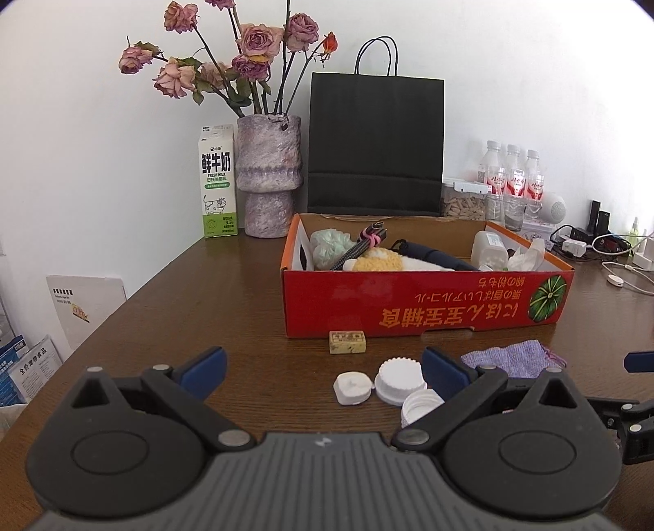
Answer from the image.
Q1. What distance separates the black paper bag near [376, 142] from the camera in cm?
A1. 51.9 cm

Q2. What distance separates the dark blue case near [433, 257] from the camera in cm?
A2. 36.5 cm

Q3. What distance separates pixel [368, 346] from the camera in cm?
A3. 27.3 cm

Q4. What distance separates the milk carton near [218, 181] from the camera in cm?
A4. 56.3 cm

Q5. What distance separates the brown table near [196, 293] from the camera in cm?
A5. 36.9 cm

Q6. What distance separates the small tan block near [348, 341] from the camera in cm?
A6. 26.1 cm

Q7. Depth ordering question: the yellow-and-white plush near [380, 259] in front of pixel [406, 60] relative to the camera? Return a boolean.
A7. true

